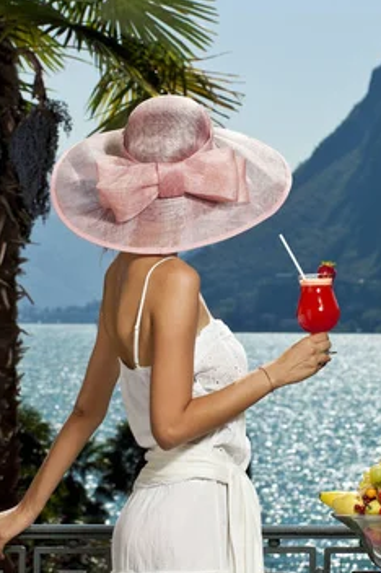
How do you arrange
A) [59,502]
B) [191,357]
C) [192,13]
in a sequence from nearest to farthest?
[191,357] < [192,13] < [59,502]

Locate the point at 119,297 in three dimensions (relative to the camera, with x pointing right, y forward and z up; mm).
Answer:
(-141, 3066, -21)

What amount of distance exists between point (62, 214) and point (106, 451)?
18587 mm

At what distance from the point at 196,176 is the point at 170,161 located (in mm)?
67

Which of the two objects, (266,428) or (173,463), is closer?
(173,463)

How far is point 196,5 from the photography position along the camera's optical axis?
8329 mm

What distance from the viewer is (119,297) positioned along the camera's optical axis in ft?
10.1

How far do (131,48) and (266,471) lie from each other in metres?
54.5

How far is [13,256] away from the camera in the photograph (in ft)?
30.7

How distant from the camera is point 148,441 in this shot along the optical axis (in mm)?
3080

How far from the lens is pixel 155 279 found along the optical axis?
298 centimetres

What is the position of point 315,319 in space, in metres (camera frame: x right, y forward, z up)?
(0.25, 3.04, -0.07)

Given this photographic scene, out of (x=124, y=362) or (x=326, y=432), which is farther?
(x=326, y=432)

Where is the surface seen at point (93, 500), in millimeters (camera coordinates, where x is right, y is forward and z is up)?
(-1387, 22093, -3067)

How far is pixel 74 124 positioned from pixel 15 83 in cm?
44

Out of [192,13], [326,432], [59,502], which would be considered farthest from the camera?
[326,432]

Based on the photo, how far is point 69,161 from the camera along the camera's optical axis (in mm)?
3271

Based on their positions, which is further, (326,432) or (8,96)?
(326,432)

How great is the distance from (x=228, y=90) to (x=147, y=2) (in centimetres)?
91

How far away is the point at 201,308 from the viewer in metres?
3.04

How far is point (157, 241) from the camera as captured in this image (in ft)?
10.0

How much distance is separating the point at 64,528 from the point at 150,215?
1092 mm

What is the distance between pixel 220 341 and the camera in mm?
3042
